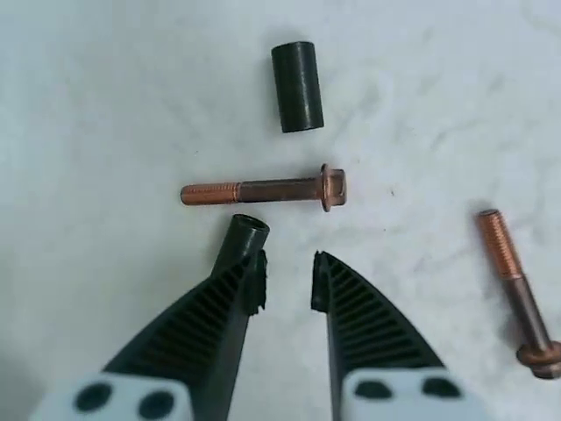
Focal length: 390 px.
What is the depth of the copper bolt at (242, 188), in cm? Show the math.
Real size ≈ 7.6 cm
Edge pixels: (182, 188), (345, 188)
Apparent size = 345 - 182 = 163 px
Depth = focal length × real size / apparent size = 390 × 7.6 / 163 = 18.2 cm
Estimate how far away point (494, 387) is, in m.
0.178
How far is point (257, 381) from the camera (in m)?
0.197
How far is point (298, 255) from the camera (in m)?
0.183
